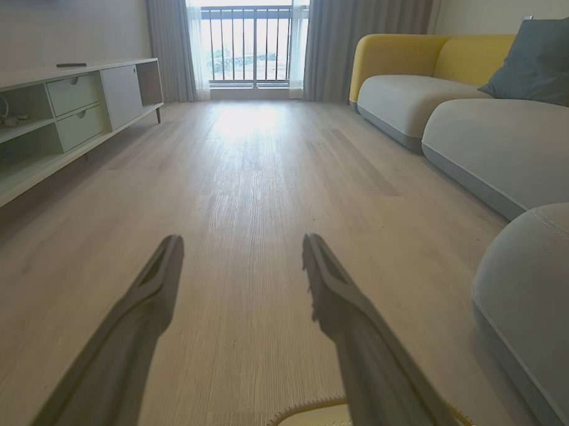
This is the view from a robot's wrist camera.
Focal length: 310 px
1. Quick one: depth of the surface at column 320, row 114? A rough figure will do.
2.76 meters
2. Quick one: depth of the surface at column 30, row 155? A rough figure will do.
1.16 meters
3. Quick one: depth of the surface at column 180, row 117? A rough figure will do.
2.60 meters
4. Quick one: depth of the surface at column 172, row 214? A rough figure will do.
1.15 meters
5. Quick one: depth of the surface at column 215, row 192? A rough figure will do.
1.33 meters
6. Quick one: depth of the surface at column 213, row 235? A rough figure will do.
1.03 meters
